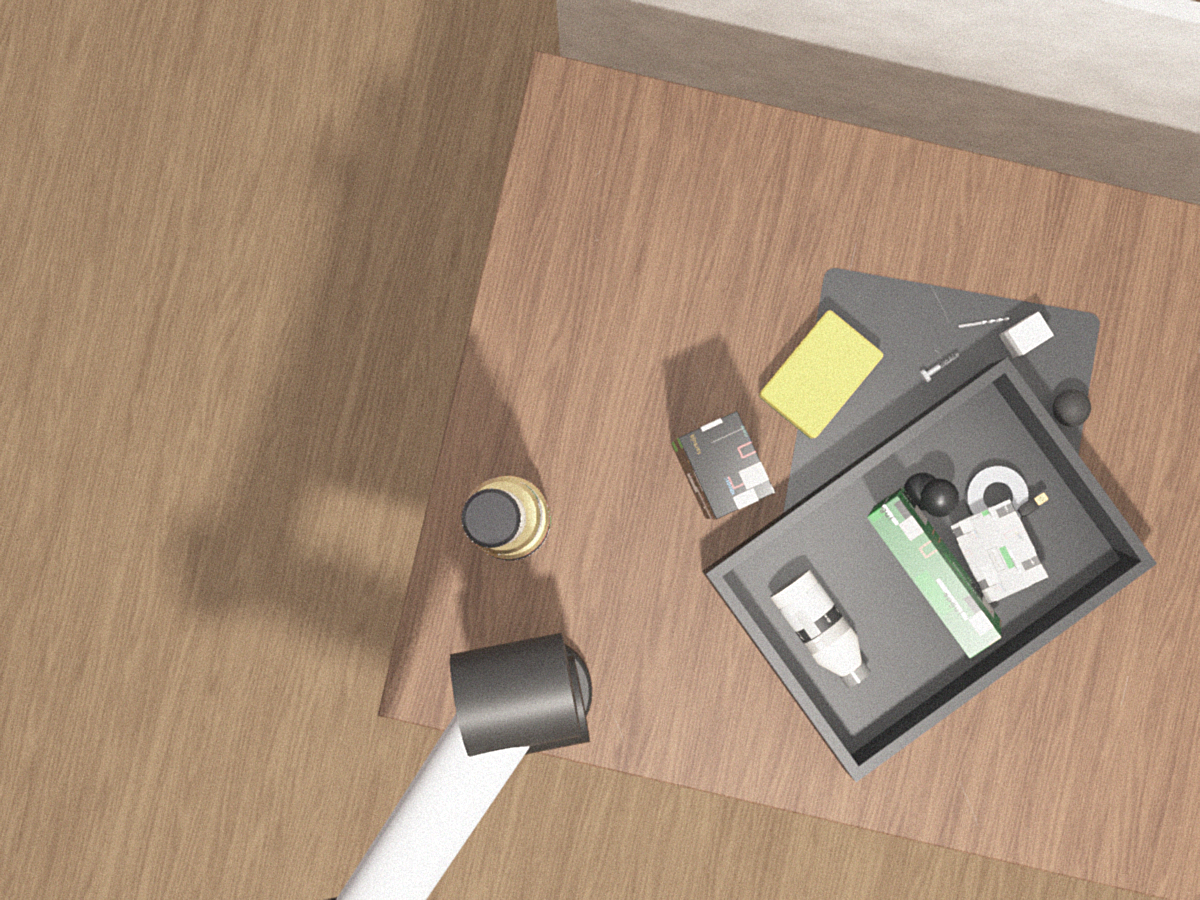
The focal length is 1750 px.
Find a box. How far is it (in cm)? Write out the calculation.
Position in the image: (999, 551)
Edges: (980, 512), (1017, 590)
Apparent size = √((1017 − 980)² + (590 − 512)²) = 86 px
Physical size ≈ 8.8 cm
Depth = focal length × physical size / apparent size = 1750 × 8.8 / 86 = 179.1 cm
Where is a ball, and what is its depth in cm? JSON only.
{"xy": [1071, 408], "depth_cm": 182.9}
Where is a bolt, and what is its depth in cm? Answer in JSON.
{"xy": [937, 367], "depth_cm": 185.8}
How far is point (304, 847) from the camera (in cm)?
267.4
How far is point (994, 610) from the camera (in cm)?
185.7
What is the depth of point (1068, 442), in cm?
179.1
